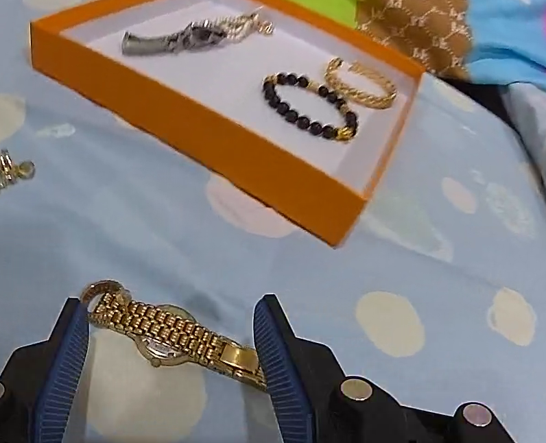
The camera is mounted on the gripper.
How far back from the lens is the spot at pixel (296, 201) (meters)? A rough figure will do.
0.19 m
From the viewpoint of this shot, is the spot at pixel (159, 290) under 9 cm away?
no
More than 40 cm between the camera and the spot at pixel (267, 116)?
no
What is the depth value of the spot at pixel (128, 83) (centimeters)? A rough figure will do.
19 cm
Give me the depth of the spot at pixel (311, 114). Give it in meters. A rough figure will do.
0.26 m
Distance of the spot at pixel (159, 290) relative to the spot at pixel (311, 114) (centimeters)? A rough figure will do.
16 cm
